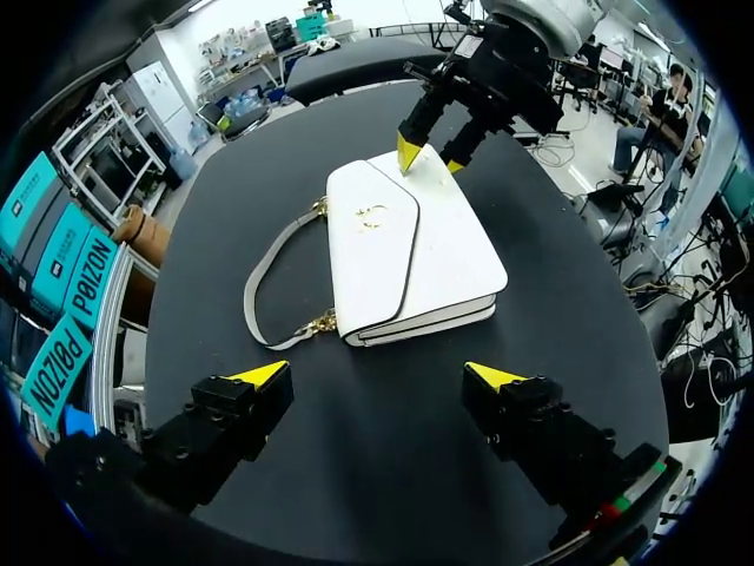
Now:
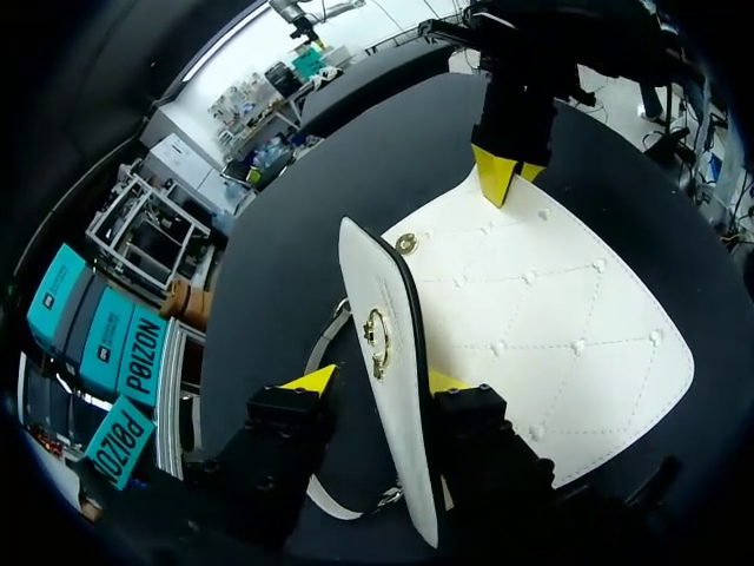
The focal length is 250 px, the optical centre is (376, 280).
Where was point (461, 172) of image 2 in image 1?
hidden
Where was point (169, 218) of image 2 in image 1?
[130, 147]
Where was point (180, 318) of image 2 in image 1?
[131, 244]
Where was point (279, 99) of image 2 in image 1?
[270, 53]
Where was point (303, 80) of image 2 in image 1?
[299, 41]
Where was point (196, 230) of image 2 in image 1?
[152, 165]
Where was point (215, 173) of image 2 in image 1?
[184, 111]
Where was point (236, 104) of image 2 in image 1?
[227, 46]
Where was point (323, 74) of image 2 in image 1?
[321, 43]
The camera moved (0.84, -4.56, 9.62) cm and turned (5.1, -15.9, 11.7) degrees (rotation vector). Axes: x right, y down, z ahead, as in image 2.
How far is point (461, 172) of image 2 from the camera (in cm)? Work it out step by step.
In image 1: hidden, so can't triangulate
Estimated depth ≈ 23.5 cm
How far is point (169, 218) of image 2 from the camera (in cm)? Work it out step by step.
In image 1: (130, 147)
Lens distortion: too large to triangulate
Estimated depth ≈ 241.2 cm
